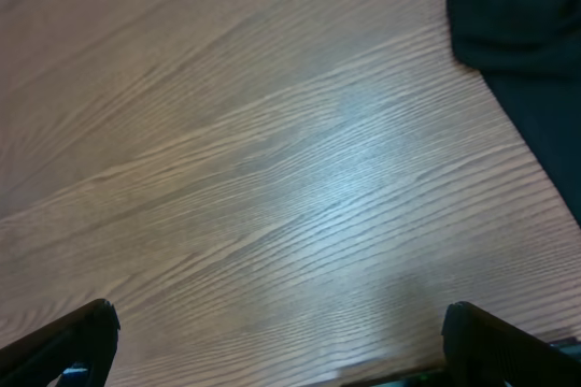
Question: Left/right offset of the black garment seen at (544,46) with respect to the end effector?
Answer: Right by 26.1 cm

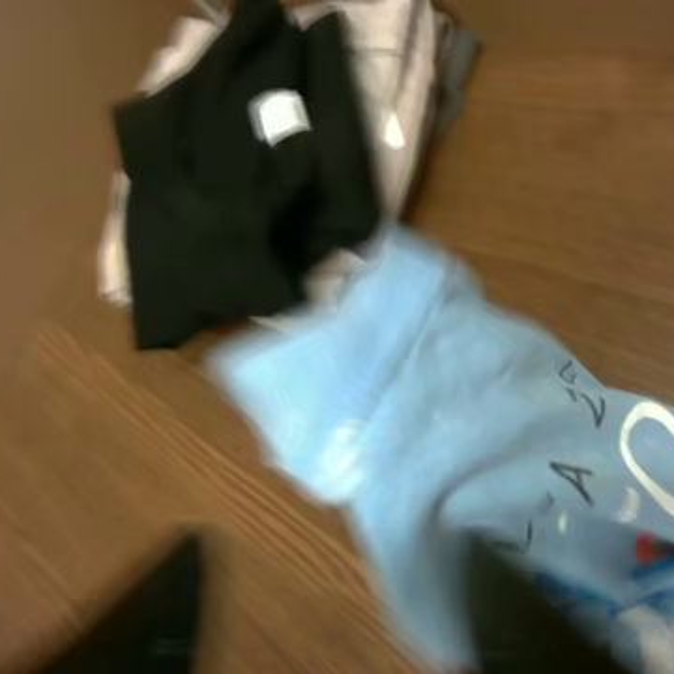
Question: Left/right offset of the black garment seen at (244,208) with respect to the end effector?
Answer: Left by 5.8 cm

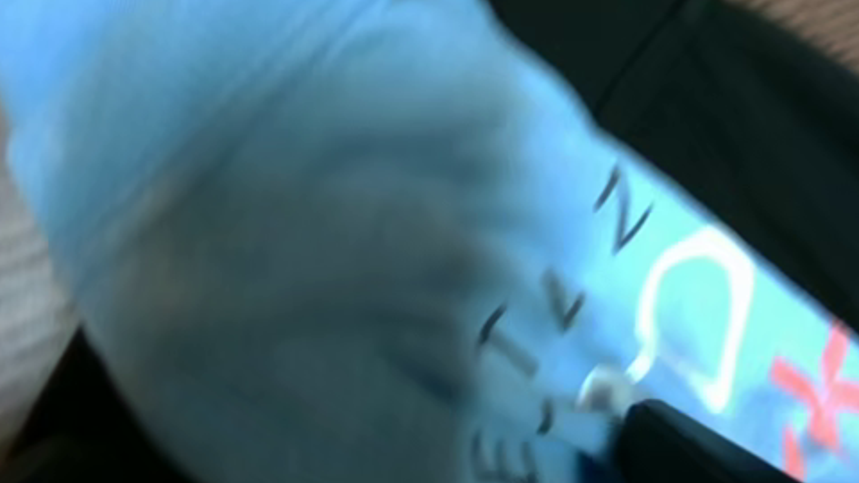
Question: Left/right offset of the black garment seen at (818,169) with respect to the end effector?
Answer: Right by 11.0 cm

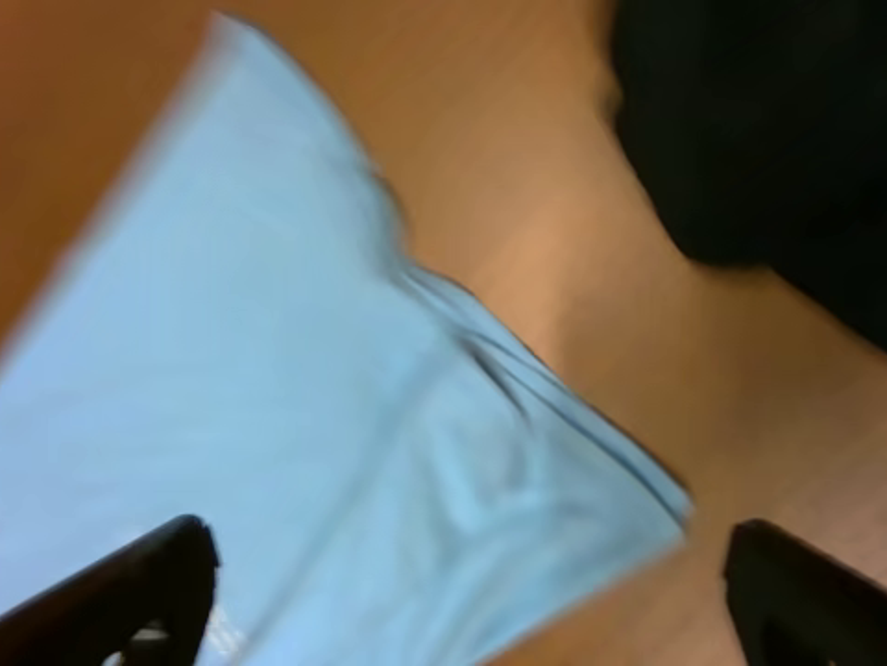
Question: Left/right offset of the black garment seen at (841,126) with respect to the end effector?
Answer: Right by 13.0 cm

